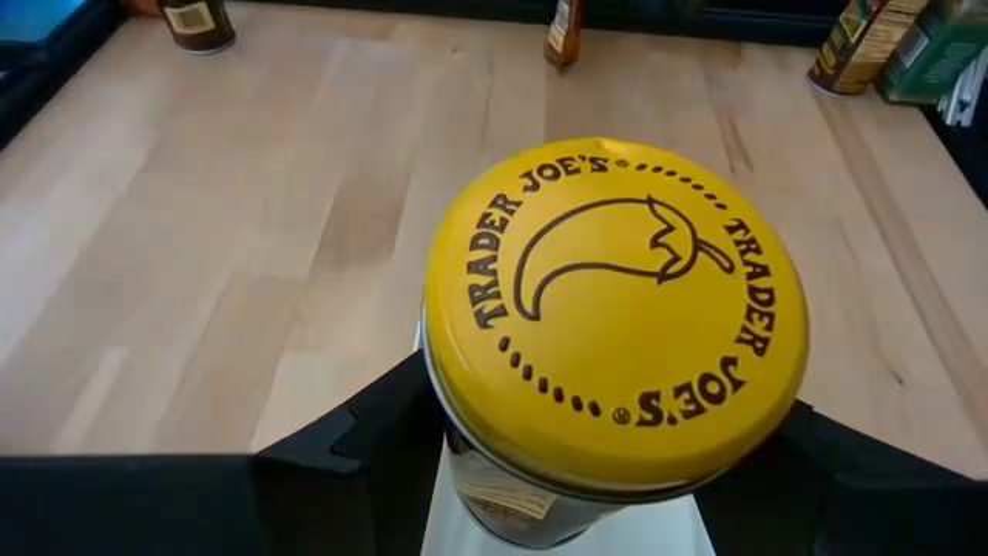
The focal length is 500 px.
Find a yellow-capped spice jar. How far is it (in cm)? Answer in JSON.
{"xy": [615, 329], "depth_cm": 5.7}
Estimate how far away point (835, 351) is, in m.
0.29
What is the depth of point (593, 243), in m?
0.06
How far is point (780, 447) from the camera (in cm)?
6.6
